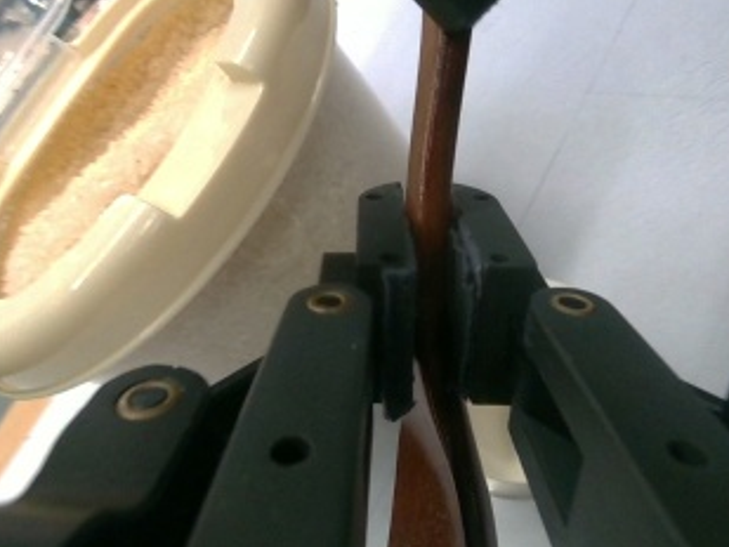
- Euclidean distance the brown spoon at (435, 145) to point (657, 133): 18.4 cm
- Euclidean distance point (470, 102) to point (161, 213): 22.2 cm
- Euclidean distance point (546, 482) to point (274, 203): 11.1 cm
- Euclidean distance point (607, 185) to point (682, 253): 4.8 cm
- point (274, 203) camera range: 15.7 cm
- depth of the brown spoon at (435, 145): 9.3 cm
